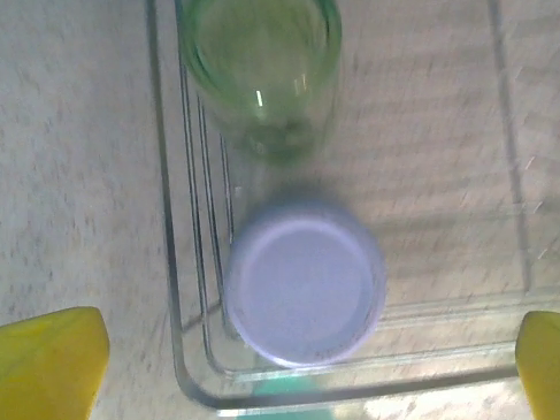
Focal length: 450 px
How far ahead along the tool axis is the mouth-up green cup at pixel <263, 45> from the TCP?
9.7 cm.
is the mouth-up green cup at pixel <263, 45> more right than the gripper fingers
No.
